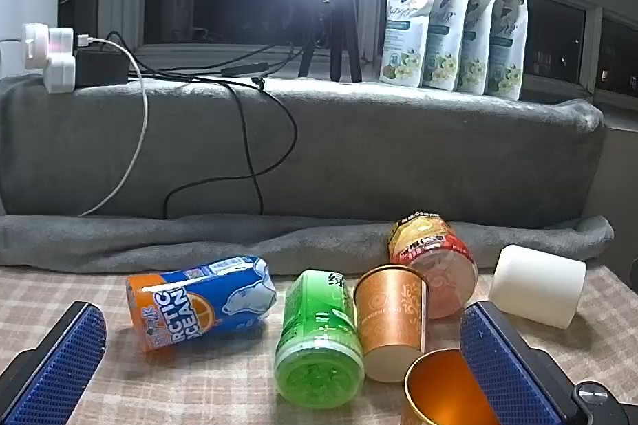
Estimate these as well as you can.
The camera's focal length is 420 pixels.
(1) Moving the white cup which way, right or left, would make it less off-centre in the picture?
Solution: left
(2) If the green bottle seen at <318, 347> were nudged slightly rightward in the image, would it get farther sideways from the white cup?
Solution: no
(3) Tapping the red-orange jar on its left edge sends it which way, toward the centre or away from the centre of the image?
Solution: away from the centre
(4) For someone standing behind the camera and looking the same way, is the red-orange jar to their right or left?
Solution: right
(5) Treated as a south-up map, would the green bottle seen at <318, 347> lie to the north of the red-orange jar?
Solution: yes
